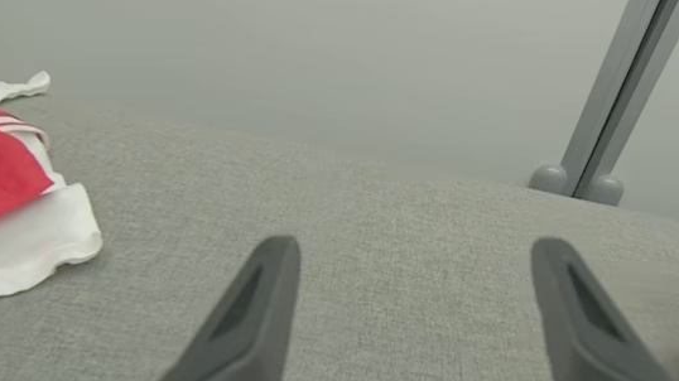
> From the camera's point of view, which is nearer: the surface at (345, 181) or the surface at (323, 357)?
surface at (323, 357)
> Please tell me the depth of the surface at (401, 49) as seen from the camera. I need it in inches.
25.2
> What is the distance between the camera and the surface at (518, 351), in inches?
10.2
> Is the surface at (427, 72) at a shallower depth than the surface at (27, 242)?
no
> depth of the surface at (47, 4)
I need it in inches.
26.9
